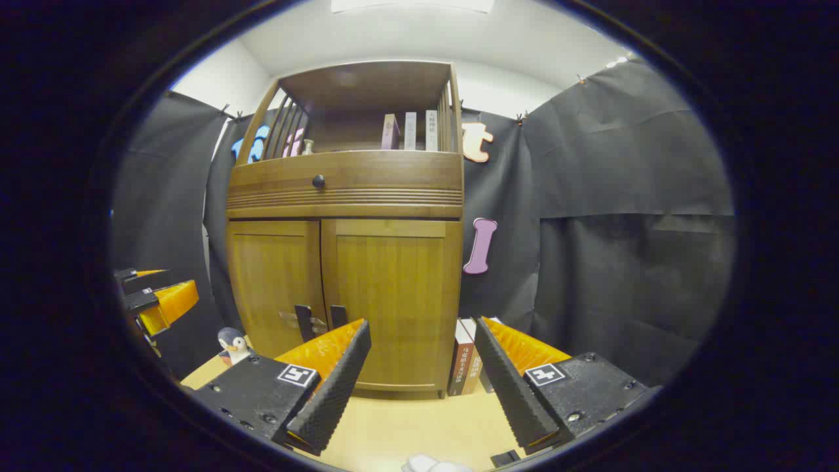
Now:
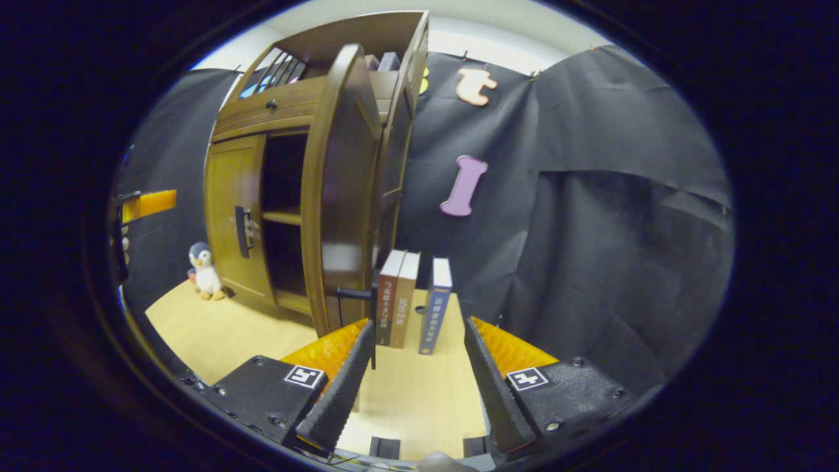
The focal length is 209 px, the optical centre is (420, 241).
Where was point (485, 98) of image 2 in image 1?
[486, 154]
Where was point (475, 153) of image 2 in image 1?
[486, 213]
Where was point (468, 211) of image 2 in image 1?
[485, 267]
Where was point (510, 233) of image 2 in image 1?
[522, 277]
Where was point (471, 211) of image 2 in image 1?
[488, 267]
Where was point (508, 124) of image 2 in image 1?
[508, 177]
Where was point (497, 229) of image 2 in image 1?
[513, 276]
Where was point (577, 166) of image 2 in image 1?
[579, 212]
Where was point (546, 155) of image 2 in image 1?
[546, 203]
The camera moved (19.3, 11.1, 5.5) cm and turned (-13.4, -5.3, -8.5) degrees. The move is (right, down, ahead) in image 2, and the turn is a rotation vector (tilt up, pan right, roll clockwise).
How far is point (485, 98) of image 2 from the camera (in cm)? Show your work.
Same point in image 1: (486, 154)
Lens distortion: too large to triangulate
Estimated depth ≈ 72.6 cm
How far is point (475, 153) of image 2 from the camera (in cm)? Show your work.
Same point in image 1: (486, 213)
Lens distortion: too large to triangulate
Estimated depth ≈ 81.7 cm
